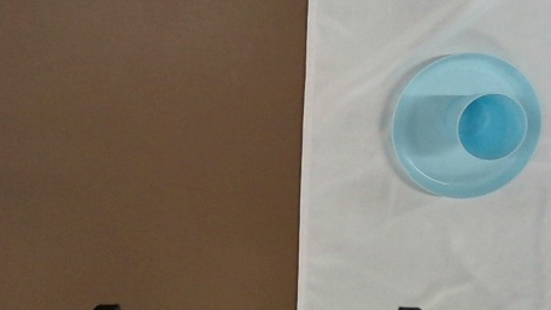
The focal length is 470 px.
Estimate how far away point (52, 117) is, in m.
0.627
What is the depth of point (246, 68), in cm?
60.0
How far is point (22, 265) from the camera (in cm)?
67.7
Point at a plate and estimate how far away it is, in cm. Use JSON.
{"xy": [427, 152], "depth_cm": 60.4}
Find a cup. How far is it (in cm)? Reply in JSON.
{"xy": [492, 126], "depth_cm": 57.2}
